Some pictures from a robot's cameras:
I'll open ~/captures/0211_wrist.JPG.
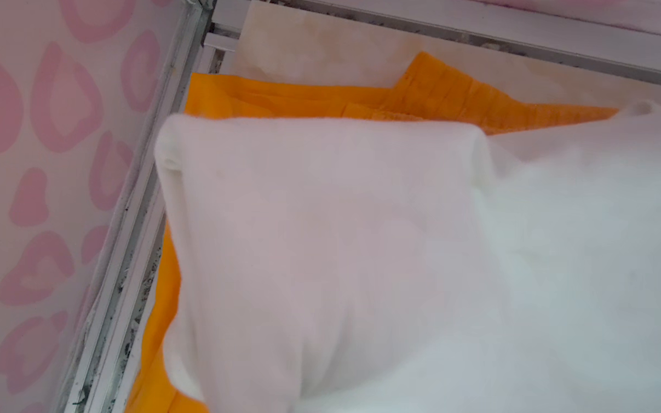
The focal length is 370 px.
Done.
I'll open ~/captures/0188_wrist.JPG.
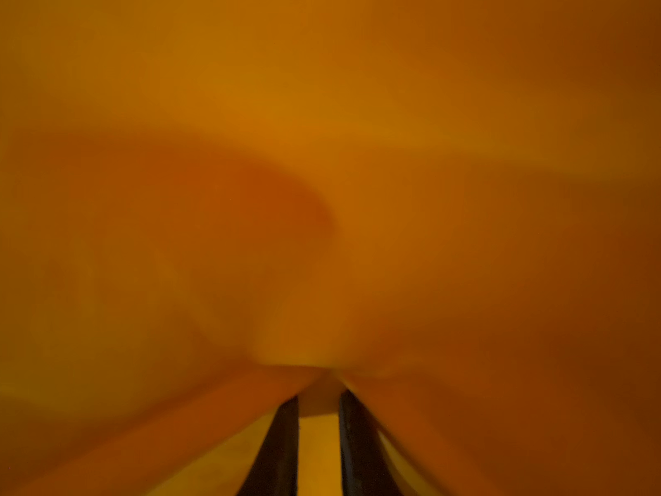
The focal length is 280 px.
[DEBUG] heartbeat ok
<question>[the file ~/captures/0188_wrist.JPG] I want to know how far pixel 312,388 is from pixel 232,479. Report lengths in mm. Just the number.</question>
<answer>64</answer>
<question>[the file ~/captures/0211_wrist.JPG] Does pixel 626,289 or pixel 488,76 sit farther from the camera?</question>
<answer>pixel 488,76</answer>
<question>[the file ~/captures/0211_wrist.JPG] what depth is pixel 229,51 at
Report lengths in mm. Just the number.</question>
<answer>280</answer>
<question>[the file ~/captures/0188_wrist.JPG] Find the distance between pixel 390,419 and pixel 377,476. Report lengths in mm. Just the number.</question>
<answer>23</answer>
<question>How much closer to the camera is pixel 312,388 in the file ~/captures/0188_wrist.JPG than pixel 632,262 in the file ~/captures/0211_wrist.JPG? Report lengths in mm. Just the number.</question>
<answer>37</answer>
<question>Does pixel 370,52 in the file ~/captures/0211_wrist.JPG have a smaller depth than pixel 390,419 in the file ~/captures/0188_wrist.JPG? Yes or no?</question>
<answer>No.</answer>
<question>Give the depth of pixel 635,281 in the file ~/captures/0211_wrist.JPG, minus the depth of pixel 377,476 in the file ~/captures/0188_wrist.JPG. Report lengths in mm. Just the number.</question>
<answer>71</answer>
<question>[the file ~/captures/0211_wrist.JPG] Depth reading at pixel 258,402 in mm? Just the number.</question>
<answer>85</answer>
